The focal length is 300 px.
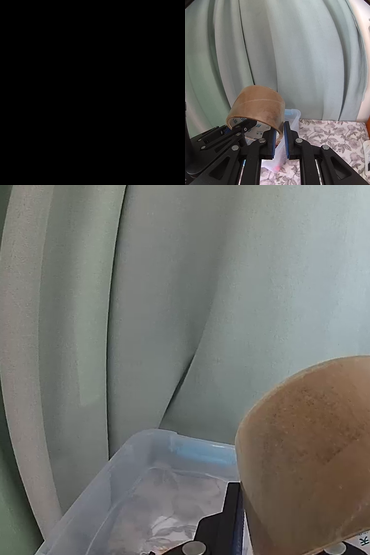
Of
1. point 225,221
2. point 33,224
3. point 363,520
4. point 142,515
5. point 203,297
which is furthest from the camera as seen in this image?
point 142,515

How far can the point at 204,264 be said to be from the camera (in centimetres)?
40.0

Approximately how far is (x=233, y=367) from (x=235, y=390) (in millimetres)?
39

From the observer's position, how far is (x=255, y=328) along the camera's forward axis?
0.388 m

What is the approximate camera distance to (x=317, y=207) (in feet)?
1.029

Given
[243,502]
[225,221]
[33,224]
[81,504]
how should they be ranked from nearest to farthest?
[243,502]
[33,224]
[81,504]
[225,221]

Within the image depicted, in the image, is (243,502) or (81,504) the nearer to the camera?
(243,502)

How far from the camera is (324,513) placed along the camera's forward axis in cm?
6.2

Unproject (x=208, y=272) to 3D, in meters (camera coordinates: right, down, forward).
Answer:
(0.028, -0.136, 0.405)

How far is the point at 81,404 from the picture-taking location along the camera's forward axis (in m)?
0.382

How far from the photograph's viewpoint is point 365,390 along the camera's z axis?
7.7cm

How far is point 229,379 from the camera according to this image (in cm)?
43.5

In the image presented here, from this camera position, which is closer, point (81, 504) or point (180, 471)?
point (81, 504)

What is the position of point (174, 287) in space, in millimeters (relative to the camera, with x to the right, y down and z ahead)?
(-19, -112, 406)

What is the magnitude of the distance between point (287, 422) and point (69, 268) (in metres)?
0.312

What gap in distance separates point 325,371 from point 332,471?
3.5 cm

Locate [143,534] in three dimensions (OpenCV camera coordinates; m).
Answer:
(-0.079, 0.262, 0.439)

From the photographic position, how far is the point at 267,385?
42.5cm

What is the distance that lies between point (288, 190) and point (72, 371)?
33.9 centimetres

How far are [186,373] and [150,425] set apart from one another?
104 mm

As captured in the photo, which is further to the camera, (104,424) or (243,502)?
(104,424)

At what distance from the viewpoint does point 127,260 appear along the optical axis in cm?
37.6

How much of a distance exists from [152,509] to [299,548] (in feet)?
1.540
